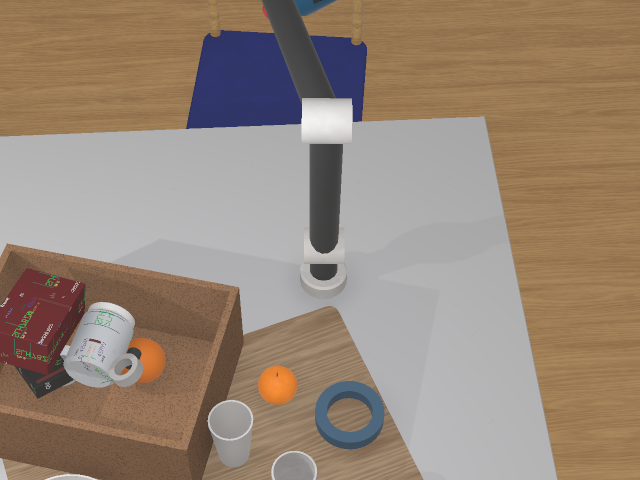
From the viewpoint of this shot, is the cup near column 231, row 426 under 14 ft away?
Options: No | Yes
Yes
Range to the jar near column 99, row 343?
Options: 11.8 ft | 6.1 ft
6.1 ft
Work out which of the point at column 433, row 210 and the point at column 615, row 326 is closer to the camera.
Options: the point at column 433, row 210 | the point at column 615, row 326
the point at column 433, row 210
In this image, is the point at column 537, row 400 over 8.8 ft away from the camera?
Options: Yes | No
No
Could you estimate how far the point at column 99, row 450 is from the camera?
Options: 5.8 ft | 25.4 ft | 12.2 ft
5.8 ft
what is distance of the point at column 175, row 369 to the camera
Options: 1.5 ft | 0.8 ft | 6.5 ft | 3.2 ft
6.5 ft
